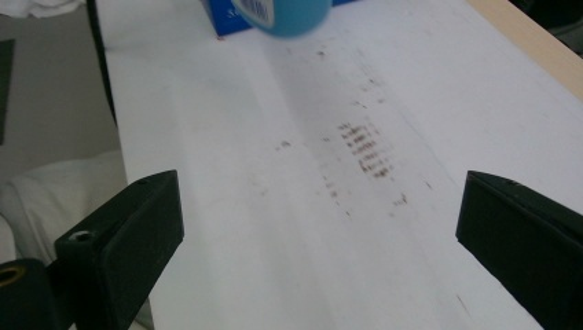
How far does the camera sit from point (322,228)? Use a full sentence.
Relative to the camera, point (322,228) sits at a depth of 27.5 centimeters.
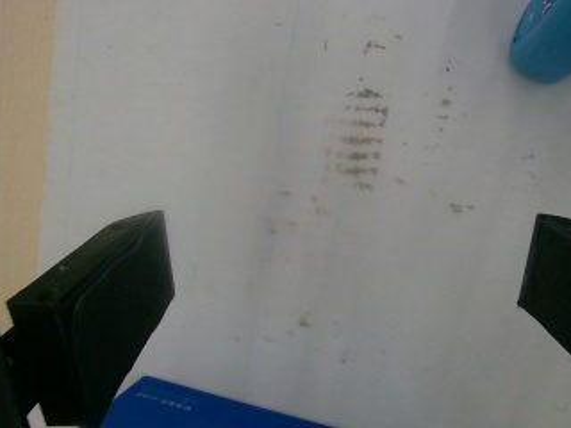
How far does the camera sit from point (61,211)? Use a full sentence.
Relative to the camera, point (61,211) sits at a depth of 34.5 centimeters.
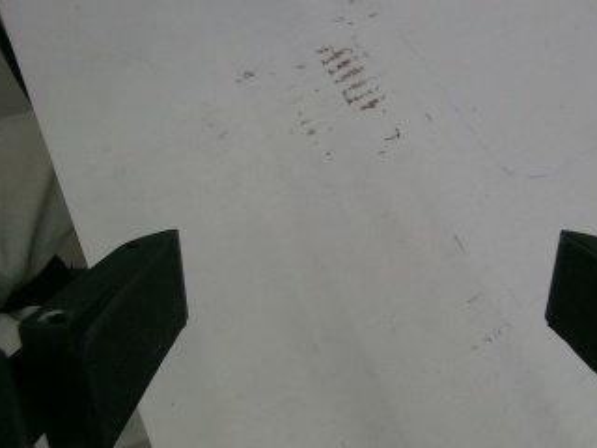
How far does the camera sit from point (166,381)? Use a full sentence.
Relative to the camera, point (166,381) sits at a depth of 26.0 centimeters.
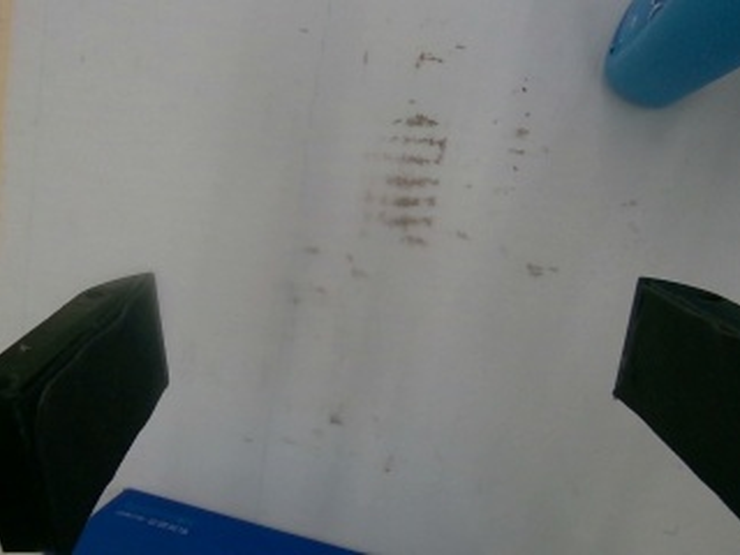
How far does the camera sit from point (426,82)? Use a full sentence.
Relative to the camera, point (426,82) sits at a depth of 27.8 centimeters.
